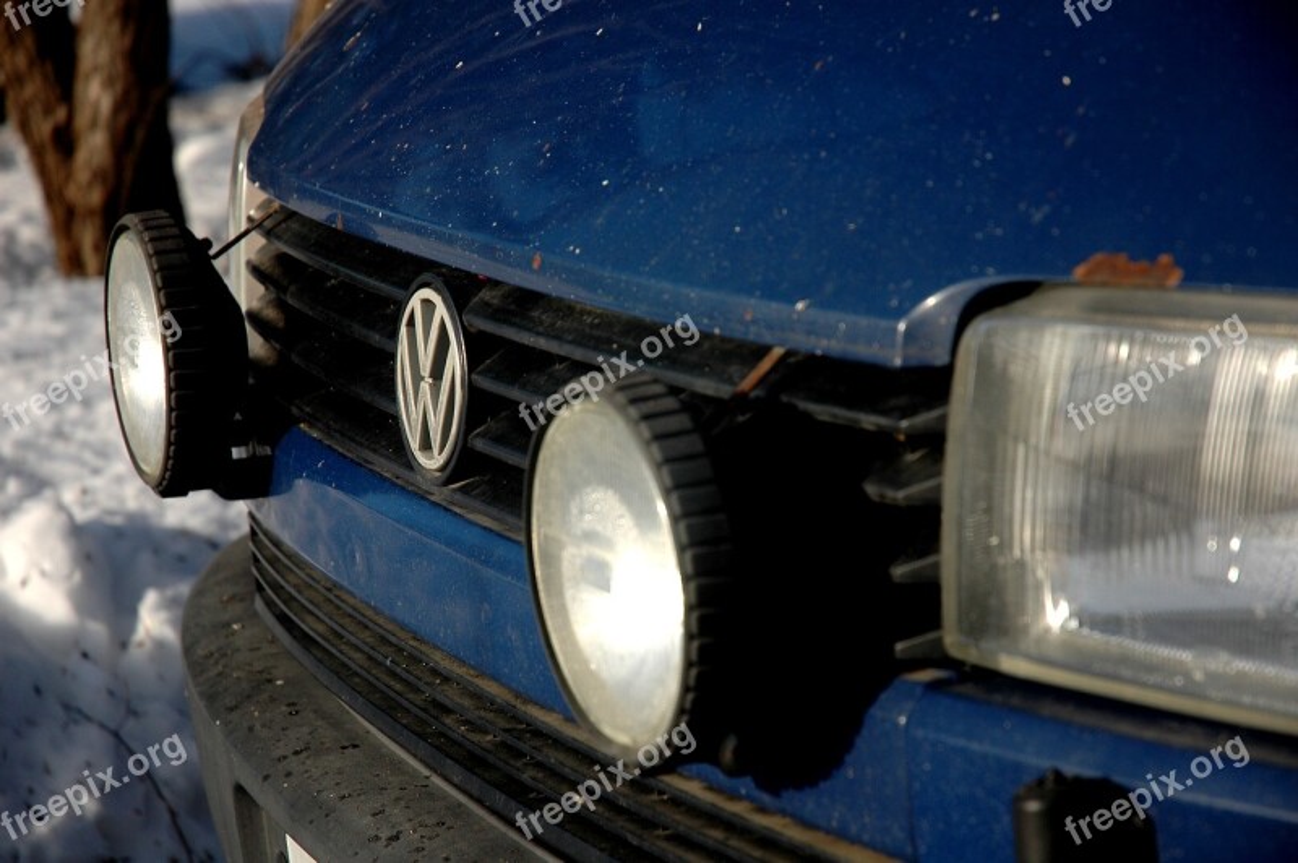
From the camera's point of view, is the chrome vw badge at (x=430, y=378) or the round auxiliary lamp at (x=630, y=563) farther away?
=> the chrome vw badge
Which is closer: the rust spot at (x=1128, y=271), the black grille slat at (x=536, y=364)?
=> the rust spot
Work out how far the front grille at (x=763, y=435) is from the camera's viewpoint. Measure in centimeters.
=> about 125.3 cm
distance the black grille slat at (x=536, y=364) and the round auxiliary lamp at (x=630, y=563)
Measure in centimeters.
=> about 19.6 cm
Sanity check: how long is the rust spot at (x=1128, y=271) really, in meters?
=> about 0.052 m
